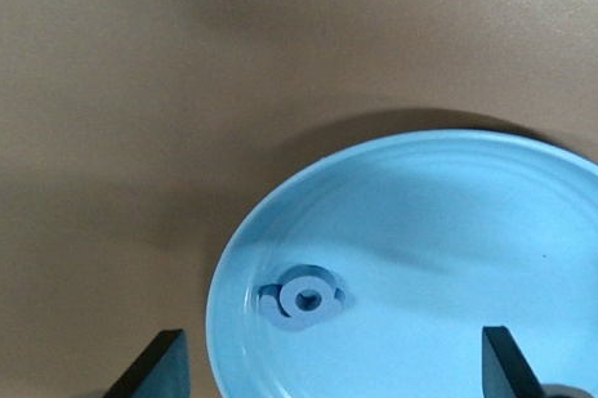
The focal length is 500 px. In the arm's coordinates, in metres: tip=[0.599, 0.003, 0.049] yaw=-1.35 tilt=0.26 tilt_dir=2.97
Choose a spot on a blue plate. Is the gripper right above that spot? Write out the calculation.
Blue plate: at (450, 233)
Where the gripper would land: (353, 253)
Offset right in the picture ≈ 0.040 m
Offset up in the picture ≈ 0.011 m
Picture right, in the arm's axes = (cos(yaw), sin(yaw)) = (cos(-1.35), sin(-1.35)) = (0.219, -0.976)
Picture up, in the arm's axes = (-sin(yaw), cos(yaw)) = (0.976, 0.219)
Move = offset right × picture right + offset up × picture up = 0.040 × (0.219, -0.976) + 0.011 × (0.976, 0.219) = (0.019, -0.037) m
Goal = tip + move = (0.599, 0.003) + (0.019, -0.037) = (0.618, -0.034) m
Distance to move = √(0.019² + (-0.037)²) = 0.042 m
Lined up (within 0.02 m)? 0.042 ≥ 0.02, so no
